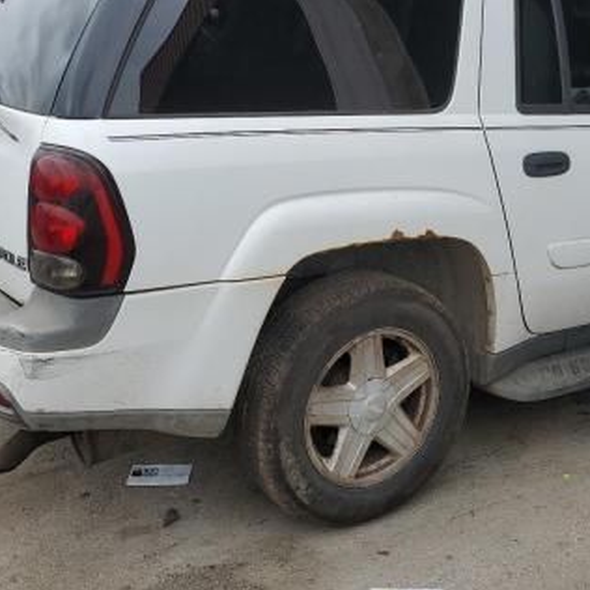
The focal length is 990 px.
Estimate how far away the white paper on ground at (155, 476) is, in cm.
342.4
